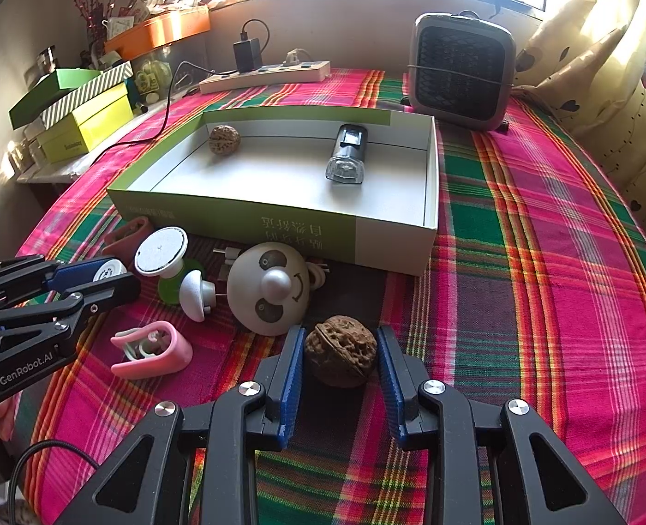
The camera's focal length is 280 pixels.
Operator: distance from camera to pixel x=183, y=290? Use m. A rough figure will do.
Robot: 0.13 m
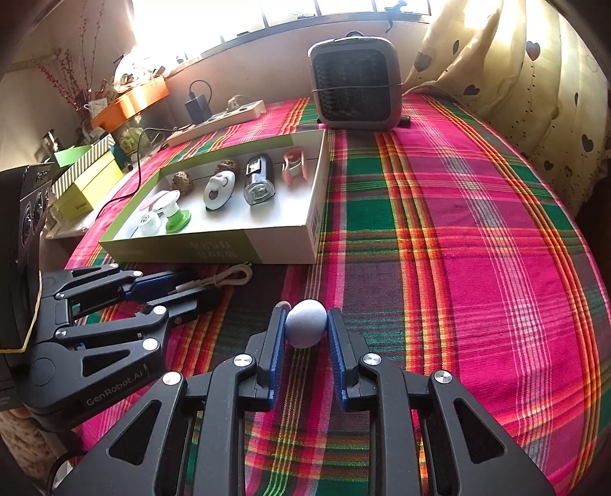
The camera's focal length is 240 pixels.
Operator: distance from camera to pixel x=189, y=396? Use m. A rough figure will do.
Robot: 0.06 m
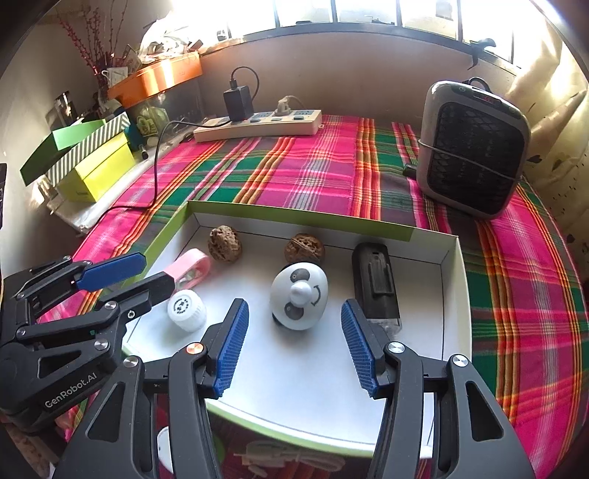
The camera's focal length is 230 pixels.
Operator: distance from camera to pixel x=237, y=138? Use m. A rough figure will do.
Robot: 0.38 m
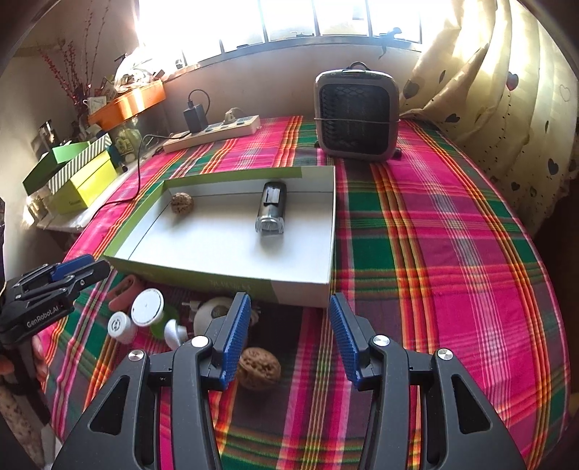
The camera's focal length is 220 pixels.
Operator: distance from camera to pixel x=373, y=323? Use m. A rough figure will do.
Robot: 0.15 m
